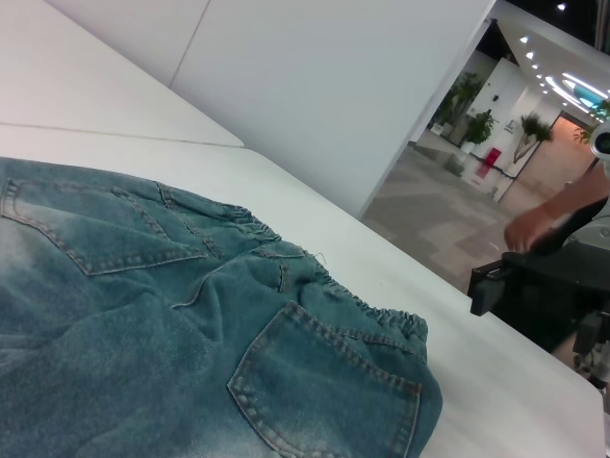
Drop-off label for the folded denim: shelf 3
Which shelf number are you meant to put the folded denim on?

The folded denim should go on shelf 3.

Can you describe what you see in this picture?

A blue denim garment with an elastic waistband and back pockets lies on a white surface, with a dark gripper or machine part at the right and a bright indoor space with potted plants behind.

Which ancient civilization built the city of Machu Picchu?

Machu Picchu was built by the Inca civilization in the 15th century.

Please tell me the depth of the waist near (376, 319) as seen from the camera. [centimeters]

53.2

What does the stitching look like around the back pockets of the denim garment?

The pockets are outlined with visible lines of contrasting, brownish stitching.

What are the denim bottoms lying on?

A white tabletop

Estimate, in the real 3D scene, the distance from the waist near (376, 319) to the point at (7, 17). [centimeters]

69.5

